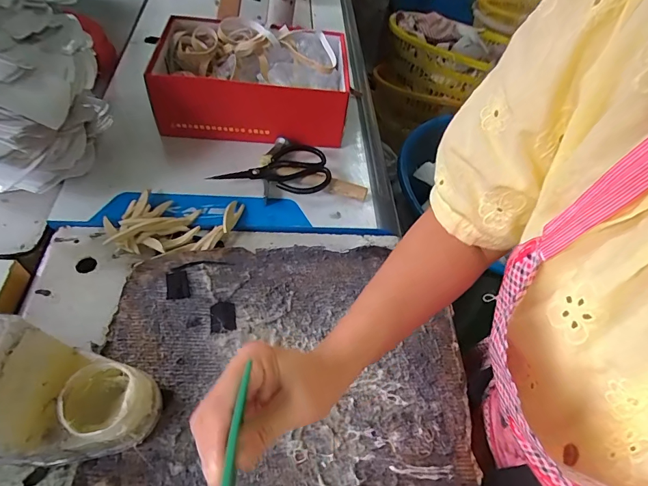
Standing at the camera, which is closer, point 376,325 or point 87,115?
point 376,325

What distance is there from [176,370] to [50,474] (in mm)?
148

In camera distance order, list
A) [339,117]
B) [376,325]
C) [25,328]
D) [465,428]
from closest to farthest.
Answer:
[376,325], [25,328], [465,428], [339,117]

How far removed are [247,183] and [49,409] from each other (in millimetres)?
391

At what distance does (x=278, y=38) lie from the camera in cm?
70.4

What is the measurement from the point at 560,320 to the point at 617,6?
0.515ft

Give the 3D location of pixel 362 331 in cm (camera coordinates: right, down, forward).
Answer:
(2.8, 6.6, 28.4)

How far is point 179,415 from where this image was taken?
1.310 ft

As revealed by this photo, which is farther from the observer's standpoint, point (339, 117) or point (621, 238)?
point (339, 117)

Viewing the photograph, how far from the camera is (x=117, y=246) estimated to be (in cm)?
53.8

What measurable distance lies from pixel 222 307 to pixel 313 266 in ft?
0.435

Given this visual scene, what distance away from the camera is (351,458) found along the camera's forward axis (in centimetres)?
39.0

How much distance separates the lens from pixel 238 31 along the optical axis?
2.359ft

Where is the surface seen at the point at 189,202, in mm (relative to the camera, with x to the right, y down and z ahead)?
(-206, -60, 604)

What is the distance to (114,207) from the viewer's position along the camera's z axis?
58.3cm

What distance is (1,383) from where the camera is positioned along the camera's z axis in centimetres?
31.4

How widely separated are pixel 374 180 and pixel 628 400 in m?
0.547

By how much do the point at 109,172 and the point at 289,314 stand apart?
0.383 metres

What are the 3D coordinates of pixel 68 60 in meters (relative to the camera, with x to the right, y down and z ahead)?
(-0.327, -0.232, 0.517)

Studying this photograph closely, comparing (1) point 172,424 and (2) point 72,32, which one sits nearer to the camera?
(1) point 172,424

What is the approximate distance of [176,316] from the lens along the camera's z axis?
468 mm

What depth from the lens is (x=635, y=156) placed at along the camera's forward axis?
0.179 meters

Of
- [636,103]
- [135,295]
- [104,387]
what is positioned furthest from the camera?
[135,295]
